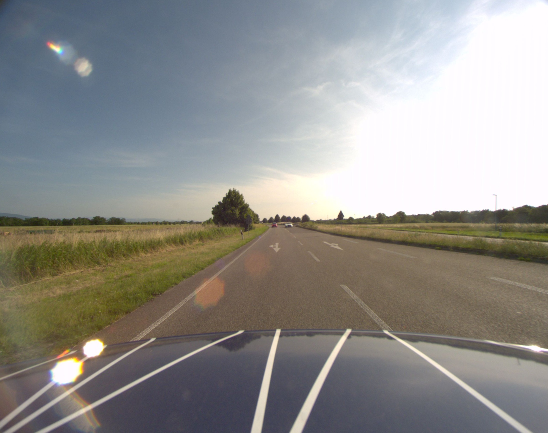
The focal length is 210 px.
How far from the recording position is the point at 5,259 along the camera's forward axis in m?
5.95

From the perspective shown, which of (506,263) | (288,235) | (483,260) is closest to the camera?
(506,263)

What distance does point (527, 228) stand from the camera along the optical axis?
22994 millimetres

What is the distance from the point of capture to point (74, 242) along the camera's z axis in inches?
319

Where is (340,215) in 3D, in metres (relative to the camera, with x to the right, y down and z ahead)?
(7.30, -0.10, 22.75)

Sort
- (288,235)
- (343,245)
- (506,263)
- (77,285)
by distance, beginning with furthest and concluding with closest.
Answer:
(288,235), (343,245), (506,263), (77,285)

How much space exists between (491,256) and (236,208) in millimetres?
39789

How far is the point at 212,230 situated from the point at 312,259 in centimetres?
1601

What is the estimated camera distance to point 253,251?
12166 mm

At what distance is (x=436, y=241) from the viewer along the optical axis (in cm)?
1111

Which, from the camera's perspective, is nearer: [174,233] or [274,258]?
[274,258]

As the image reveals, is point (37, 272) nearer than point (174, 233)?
Yes

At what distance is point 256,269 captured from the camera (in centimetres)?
756

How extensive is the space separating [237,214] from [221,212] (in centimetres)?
371

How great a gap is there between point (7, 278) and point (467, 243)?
56.1 ft

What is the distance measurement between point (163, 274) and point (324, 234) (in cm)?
1936

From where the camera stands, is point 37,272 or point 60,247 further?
point 60,247

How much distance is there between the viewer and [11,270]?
5.91 meters

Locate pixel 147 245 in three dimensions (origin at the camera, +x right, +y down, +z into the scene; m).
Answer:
(-7.14, 1.66, 11.93)

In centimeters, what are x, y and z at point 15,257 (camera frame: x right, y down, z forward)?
(-747, 119, 618)

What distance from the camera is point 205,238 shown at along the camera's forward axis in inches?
771

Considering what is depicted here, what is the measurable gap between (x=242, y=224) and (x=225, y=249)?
30.8 metres

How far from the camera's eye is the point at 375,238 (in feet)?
49.5
